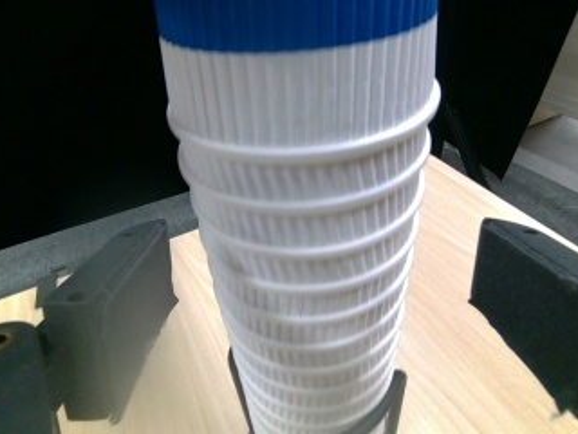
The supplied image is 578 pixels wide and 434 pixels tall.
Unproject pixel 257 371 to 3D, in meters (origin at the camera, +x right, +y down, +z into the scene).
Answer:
(-0.012, 0.059, 0.149)

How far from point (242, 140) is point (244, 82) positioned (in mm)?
13

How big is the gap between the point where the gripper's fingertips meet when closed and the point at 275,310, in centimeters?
2.6

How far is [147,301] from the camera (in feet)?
0.26

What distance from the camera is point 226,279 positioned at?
117mm

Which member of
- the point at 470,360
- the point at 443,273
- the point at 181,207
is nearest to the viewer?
the point at 470,360

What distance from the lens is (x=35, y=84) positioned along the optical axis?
1.03 m

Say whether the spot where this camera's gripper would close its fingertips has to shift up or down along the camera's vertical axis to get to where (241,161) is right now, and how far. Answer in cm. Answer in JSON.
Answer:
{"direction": "up", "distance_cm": 1.9}

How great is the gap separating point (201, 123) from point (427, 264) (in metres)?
0.37

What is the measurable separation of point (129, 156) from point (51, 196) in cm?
28.0

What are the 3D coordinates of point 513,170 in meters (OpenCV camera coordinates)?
(0.960, -0.197, 1.673)

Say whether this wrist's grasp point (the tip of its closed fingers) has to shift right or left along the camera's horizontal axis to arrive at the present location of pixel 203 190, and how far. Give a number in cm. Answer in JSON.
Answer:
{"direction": "left", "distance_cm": 3.0}

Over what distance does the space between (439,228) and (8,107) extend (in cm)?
114.5

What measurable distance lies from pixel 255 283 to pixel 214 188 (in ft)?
0.10

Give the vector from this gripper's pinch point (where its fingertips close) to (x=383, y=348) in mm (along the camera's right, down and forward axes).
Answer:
(28, 43, 35)

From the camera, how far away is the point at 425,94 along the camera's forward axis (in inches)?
3.70

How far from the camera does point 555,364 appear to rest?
0.242 feet

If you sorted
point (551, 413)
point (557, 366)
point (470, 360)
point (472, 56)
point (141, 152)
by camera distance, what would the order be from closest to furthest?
1. point (557, 366)
2. point (551, 413)
3. point (470, 360)
4. point (472, 56)
5. point (141, 152)

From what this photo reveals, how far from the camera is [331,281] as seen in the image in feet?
0.36

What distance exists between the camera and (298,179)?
0.09m

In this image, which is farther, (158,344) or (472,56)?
(472,56)

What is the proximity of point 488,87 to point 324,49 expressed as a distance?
1316 mm

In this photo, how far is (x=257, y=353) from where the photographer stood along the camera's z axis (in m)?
0.14

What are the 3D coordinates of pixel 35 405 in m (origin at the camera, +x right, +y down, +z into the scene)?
(-0.032, 0.024, 0.048)

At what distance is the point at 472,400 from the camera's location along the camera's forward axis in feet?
1.00

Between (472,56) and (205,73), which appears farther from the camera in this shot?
(472,56)

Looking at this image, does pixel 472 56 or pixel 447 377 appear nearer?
pixel 447 377
